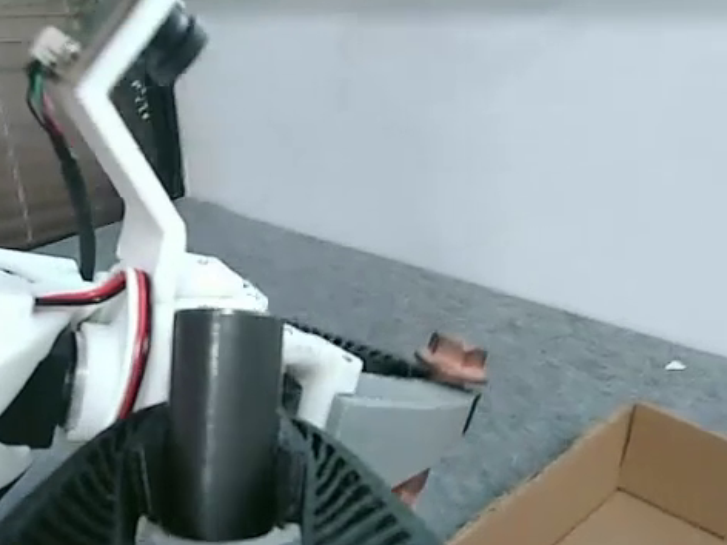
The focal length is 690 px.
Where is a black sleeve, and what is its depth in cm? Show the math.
Location: (225, 411)
Edge pixels: (222, 541), (228, 310)
Apparent span = sqrt((228 - 222)^2 + (541 - 310)^2) = 231 px
Physical span: about 3.7 cm
Distance = focal length * physical span / apparent span = 690 * 3.7 / 231 = 11.1 cm
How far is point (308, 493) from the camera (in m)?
0.104
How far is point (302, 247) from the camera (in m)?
0.594
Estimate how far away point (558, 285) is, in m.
0.512
